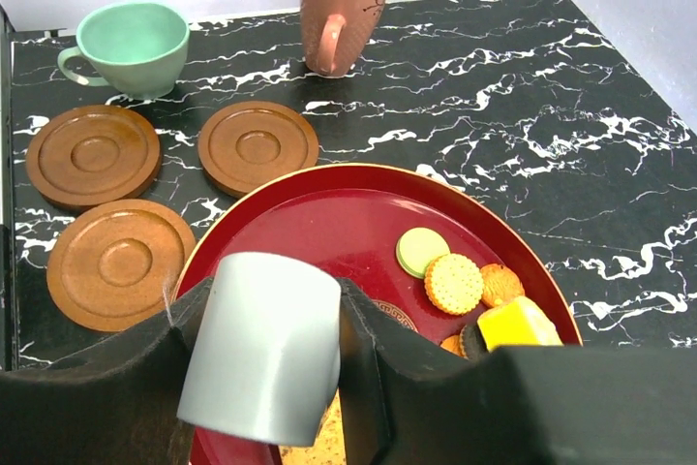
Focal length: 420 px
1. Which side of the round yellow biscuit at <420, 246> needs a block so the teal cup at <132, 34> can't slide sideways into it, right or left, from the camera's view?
Left.
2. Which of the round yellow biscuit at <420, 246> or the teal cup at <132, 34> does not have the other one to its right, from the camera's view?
The round yellow biscuit.
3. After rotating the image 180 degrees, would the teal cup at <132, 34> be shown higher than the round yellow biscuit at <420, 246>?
No.
